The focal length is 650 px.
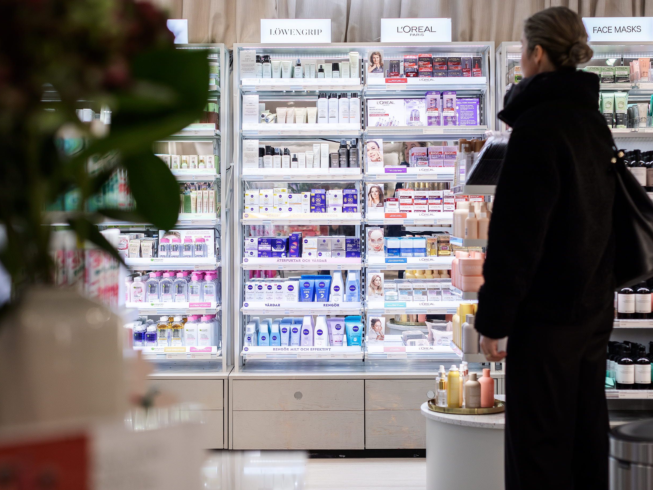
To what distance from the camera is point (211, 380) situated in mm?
4090

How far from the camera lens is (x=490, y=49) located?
166 inches

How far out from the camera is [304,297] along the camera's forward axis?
435 cm

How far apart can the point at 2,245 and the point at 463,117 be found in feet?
12.6

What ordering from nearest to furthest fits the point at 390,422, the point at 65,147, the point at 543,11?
the point at 65,147 → the point at 543,11 → the point at 390,422

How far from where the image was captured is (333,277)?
14.4ft

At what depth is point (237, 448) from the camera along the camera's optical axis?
4.03 metres

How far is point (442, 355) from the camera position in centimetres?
431

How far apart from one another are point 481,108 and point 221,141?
1758mm

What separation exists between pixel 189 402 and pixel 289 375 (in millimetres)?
3294

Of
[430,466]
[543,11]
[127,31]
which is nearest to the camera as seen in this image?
[127,31]

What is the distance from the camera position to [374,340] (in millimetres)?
4375

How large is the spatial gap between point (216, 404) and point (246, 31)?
2512 millimetres

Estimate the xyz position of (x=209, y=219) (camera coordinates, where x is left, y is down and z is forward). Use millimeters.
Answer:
(760, -164, 4236)

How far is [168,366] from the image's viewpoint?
4.41m

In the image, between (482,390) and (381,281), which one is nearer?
(482,390)

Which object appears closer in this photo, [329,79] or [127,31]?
[127,31]

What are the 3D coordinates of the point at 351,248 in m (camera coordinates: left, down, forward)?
(-0.17, 0.02, 4.34)

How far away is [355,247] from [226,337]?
3.37ft

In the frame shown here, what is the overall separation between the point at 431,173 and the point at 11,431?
150 inches

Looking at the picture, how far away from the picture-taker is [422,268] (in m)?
4.27

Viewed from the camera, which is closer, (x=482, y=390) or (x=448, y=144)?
(x=482, y=390)

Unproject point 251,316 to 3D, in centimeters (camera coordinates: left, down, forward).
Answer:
(52, 50, 455)
